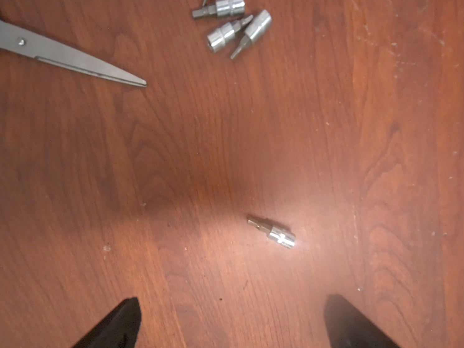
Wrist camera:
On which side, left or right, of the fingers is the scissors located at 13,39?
left
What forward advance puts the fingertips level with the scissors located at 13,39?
10.0 centimeters
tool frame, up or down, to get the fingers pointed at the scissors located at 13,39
up
